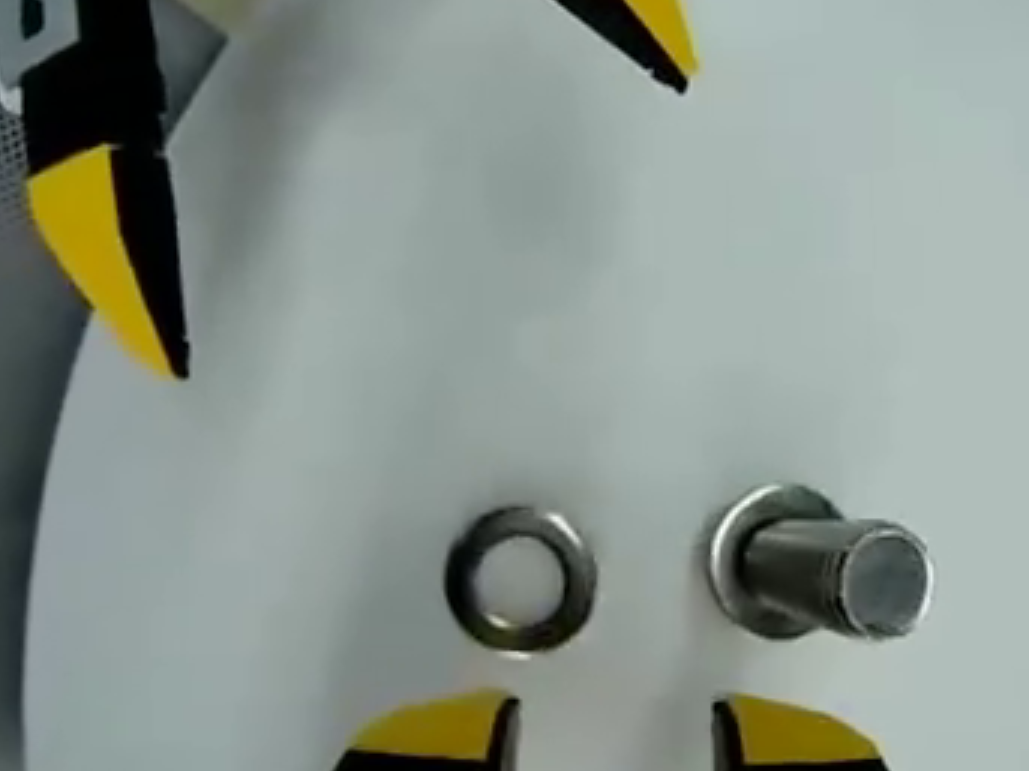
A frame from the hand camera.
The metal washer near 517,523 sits 150 mm from the camera.
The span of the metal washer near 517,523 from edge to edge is 36 mm.
